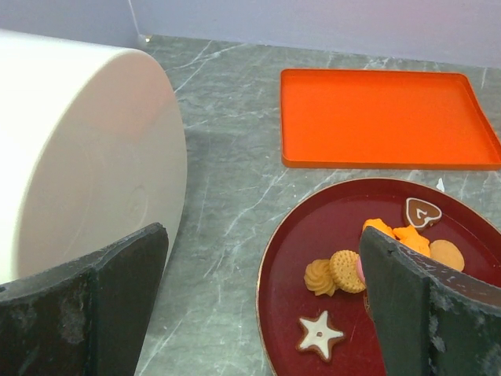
If the white cylinder near (65, 151) were moved to the opposite side of the gripper, would it then be to the right of the gripper from the camera's view?
yes
Which word, right or left, makes 'the white cylinder near (65, 151) is not to the ___ of the gripper' false from the camera's view?
left
